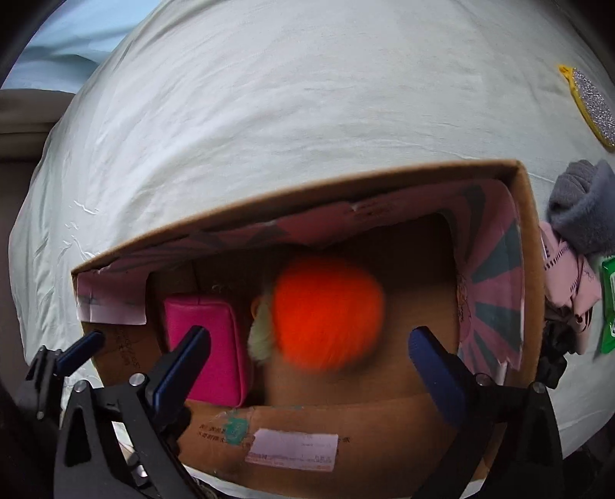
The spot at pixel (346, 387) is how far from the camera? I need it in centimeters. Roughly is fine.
17 centimeters, roughly.
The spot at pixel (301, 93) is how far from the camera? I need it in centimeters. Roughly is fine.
16 centimeters, roughly.
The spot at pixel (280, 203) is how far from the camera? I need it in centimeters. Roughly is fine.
8 centimeters, roughly.
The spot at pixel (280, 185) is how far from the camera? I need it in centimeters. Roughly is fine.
17 centimeters, roughly.
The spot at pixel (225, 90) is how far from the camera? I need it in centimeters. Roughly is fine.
18 centimeters, roughly.
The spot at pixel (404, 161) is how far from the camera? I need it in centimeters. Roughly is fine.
15 centimeters, roughly.
